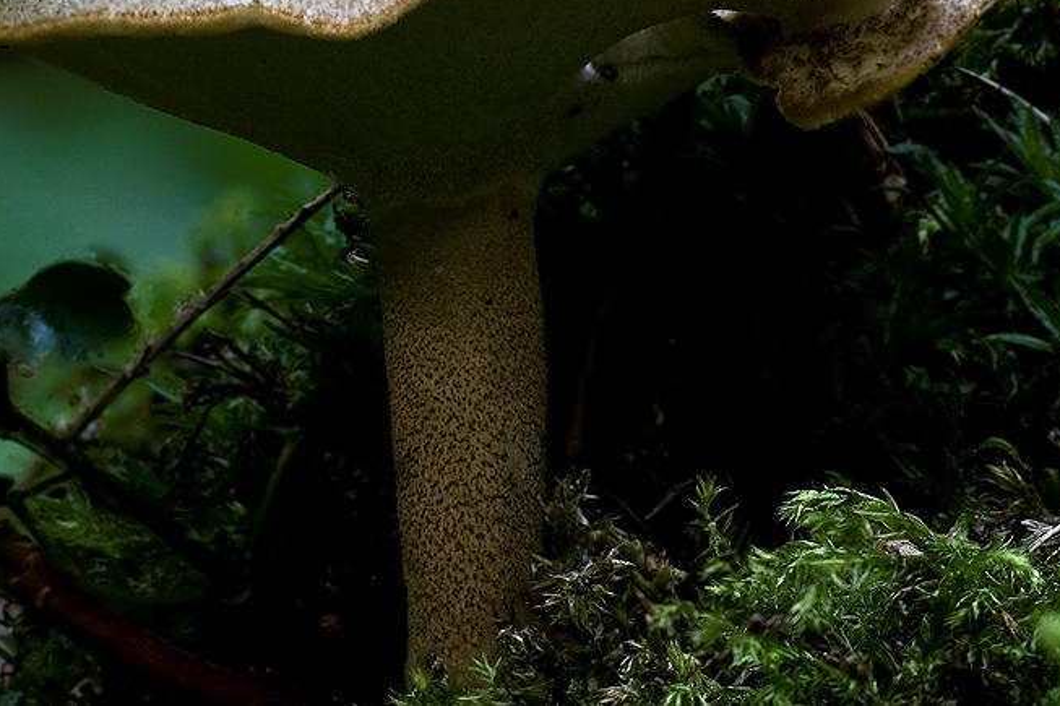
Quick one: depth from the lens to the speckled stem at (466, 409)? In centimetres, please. 9.2
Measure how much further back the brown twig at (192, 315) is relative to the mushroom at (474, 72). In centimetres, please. 2.2
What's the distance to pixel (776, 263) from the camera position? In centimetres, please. 10.2
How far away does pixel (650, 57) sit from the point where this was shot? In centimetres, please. 9.0
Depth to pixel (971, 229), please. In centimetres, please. 10.1
